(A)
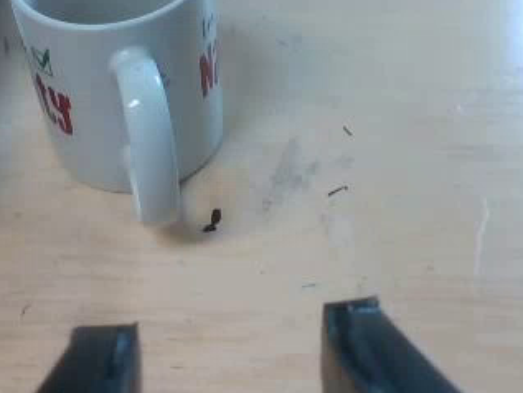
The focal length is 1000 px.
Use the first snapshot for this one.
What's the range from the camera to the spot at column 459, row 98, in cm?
About 47.7 cm from the camera.
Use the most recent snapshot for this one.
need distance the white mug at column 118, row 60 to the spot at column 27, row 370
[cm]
Just about 12.4 cm.
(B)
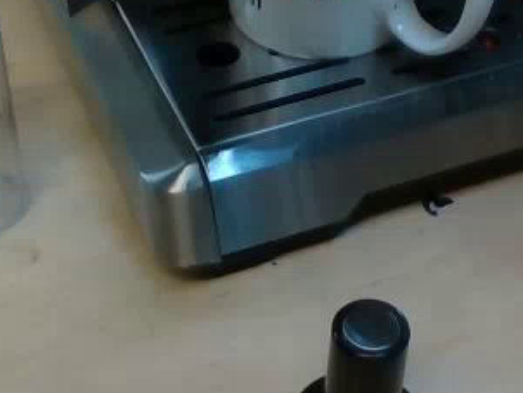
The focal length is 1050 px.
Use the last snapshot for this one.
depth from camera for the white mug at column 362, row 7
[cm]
Looks like 42.7 cm.
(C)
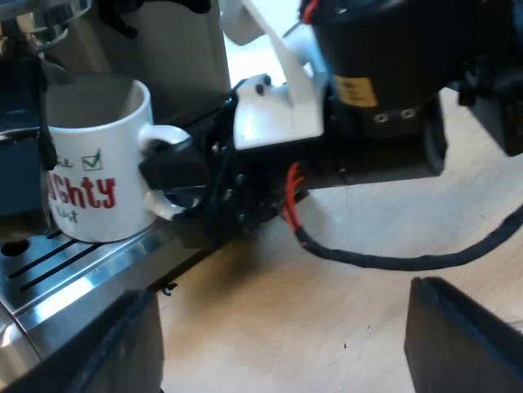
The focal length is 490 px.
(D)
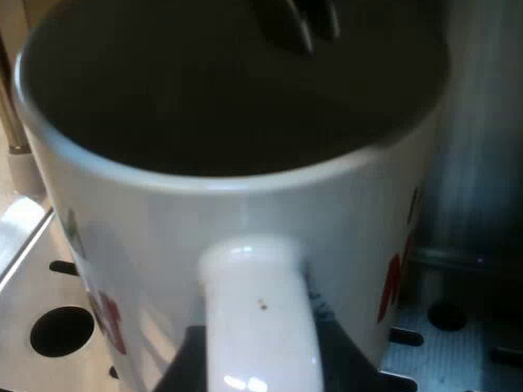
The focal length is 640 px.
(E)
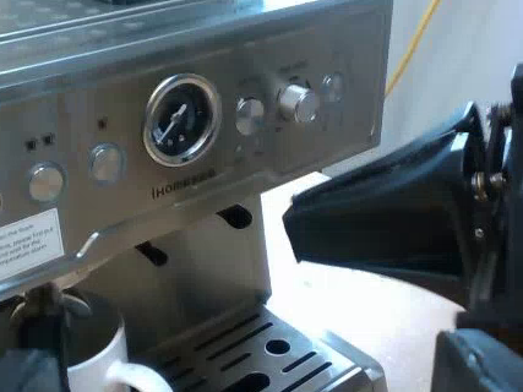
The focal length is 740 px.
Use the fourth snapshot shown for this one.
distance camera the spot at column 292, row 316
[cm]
About 9.2 cm from the camera.
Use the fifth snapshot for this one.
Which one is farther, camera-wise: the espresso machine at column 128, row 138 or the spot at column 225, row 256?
The farther one is the spot at column 225, row 256.
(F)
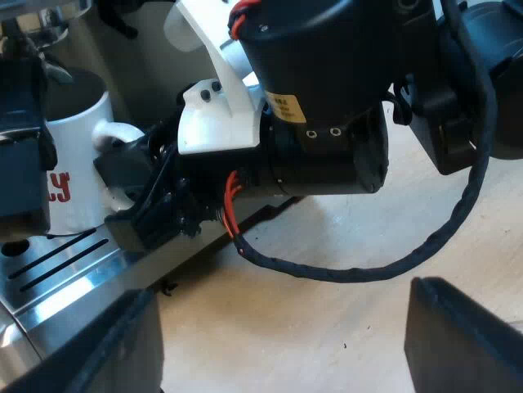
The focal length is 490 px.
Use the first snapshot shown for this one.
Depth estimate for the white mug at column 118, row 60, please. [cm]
37.9 cm from the camera.
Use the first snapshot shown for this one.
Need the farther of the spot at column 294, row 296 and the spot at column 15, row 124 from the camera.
The spot at column 15, row 124 is the farther one.
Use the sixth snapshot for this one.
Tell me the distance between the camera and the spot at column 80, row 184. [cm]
It's 33.6 cm away.
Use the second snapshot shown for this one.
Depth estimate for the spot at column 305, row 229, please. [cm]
Estimated at 43.0 cm.
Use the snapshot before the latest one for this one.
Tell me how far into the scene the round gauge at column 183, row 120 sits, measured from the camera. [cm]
Estimated at 35.2 cm.
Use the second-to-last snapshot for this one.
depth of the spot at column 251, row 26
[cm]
About 35.9 cm from the camera.
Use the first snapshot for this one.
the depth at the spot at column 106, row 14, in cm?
Maybe 45.0 cm.
